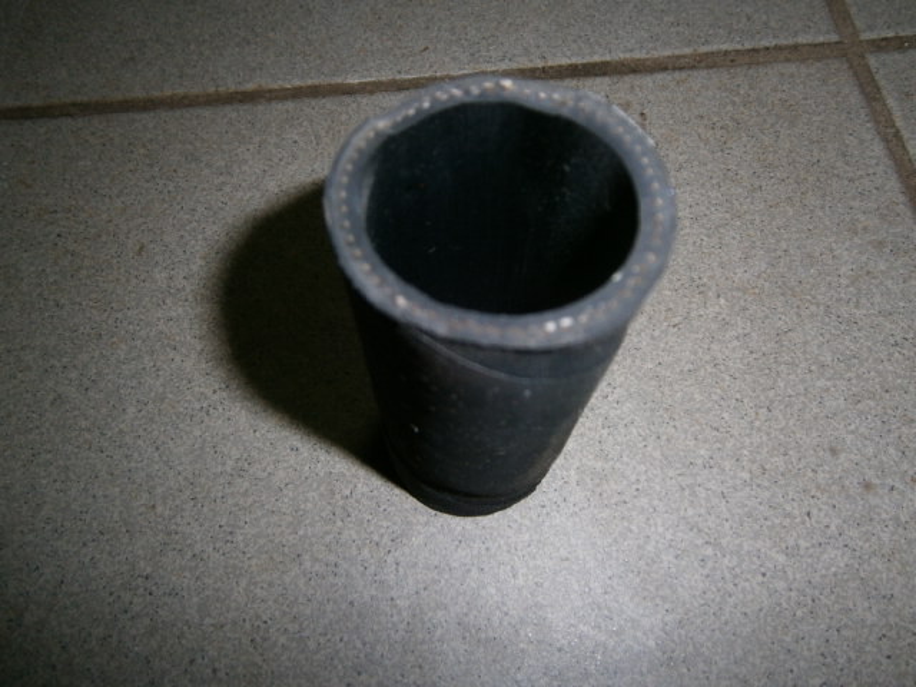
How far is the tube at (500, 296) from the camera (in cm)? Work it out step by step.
Opposite edges: (489, 78), (489, 514)
True size ≈ 7.9 cm
Size in pixels = 514 − 78 = 436 px
Focal length ≈ 690 px
Depth = focal length × true size / size in pixels = 690 × 7.9 / 436 = 12.5 cm
